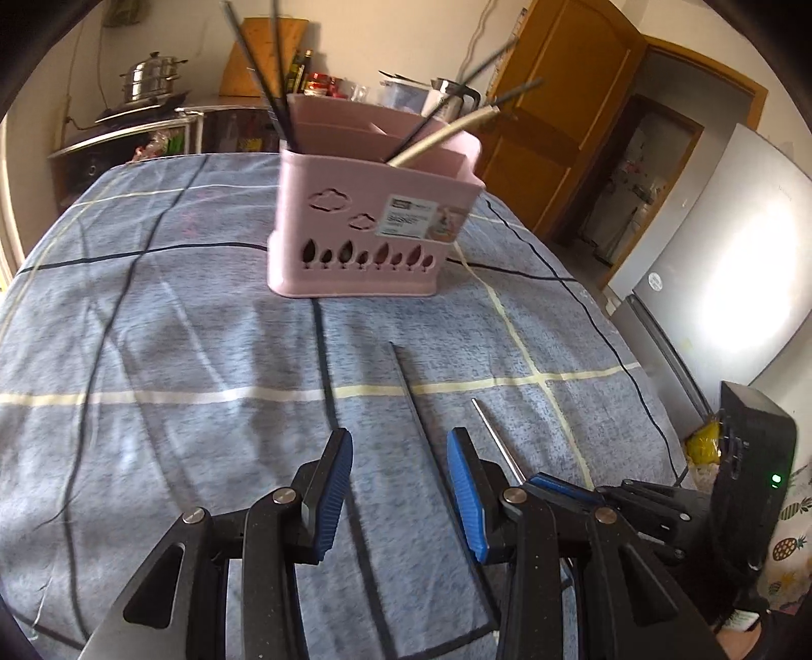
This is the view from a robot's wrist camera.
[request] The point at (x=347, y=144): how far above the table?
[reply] 10.5 cm
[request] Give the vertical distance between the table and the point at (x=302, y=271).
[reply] 1.6 cm
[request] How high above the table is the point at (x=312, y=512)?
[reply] 7.4 cm
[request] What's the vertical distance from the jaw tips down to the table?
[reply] 4.3 cm
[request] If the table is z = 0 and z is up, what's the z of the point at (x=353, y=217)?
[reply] 6.3 cm
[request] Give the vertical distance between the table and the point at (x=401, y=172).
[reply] 10.2 cm
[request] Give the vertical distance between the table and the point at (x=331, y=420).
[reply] 0.0 cm
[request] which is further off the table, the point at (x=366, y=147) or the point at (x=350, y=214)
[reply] the point at (x=366, y=147)
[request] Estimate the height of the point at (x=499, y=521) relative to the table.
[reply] 8.8 cm
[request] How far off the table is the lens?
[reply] 16.0 cm
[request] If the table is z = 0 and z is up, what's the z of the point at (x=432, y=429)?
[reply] 0.0 cm
